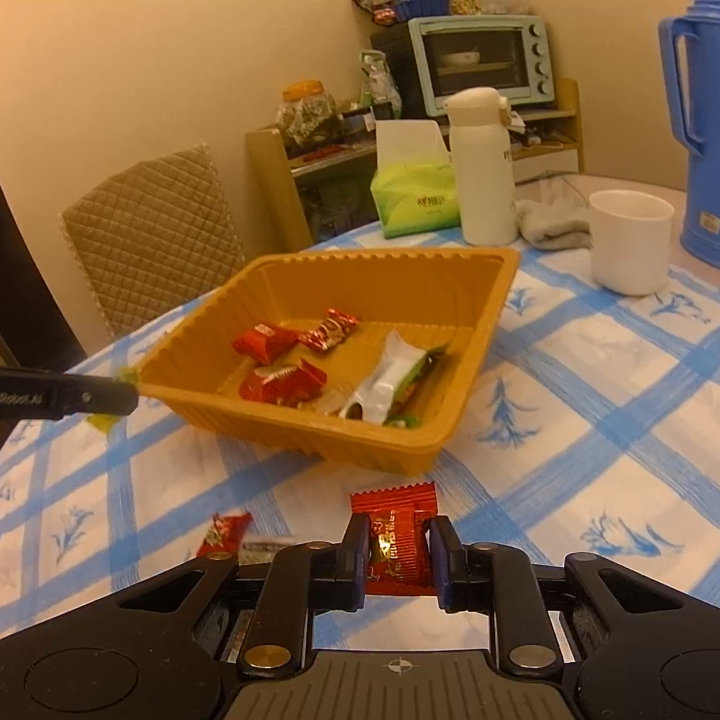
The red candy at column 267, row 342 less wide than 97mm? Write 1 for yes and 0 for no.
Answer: 1
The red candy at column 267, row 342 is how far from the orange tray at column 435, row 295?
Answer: 153mm
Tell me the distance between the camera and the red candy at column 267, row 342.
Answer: 387mm
